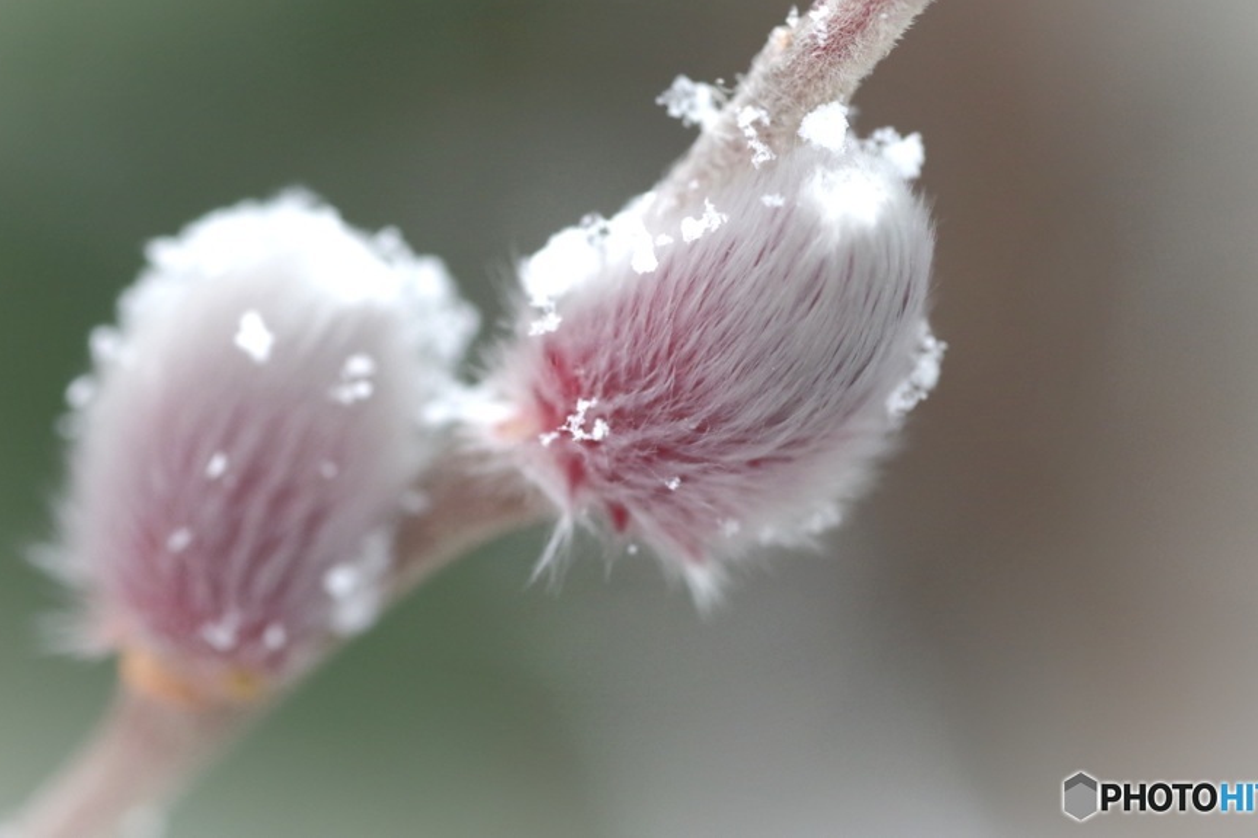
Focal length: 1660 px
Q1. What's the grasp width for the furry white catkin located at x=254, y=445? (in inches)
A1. 0.4

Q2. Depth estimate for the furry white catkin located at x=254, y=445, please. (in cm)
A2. 5.2

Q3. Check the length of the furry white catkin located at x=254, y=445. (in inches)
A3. 0.6

